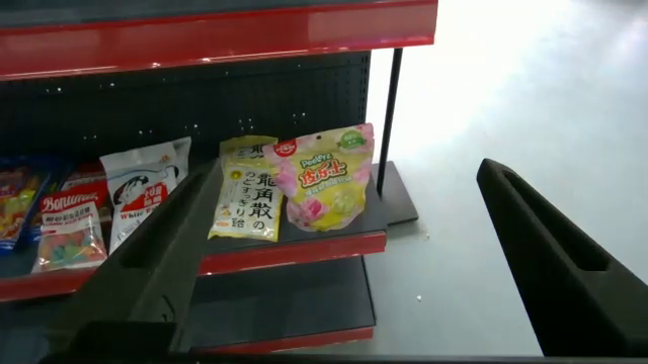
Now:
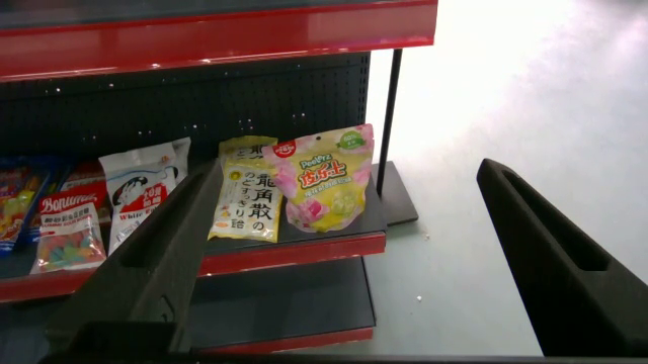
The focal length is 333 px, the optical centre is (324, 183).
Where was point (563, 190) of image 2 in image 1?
[563, 190]
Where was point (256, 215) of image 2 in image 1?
[257, 214]
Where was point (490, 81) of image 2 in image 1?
[490, 81]
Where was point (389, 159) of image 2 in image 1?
[389, 158]
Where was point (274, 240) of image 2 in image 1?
[275, 239]
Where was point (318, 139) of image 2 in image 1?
[318, 138]
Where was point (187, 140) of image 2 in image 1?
[188, 139]
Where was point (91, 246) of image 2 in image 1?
[92, 245]
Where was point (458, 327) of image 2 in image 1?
[458, 326]
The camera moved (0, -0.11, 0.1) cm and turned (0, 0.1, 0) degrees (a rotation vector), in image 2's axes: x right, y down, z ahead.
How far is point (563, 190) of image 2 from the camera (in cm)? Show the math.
Same point in image 1: (563, 190)
Lens distortion: small
Corrected for the turn = (563, 190) rotated by (0, -0.1, 0) degrees = (562, 190)
Parallax in x = 562 − 563 = -1 px, too small to triangulate
Depth by eye ≈ 132.0 cm
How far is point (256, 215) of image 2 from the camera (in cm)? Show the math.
Same point in image 1: (257, 214)
Lens distortion: small
Corrected for the turn = (257, 214) rotated by (0, -0.1, 0) degrees = (256, 214)
Parallax in y = 214 − 215 = -1 px, too small to triangulate
Depth by eye ≈ 63.0 cm
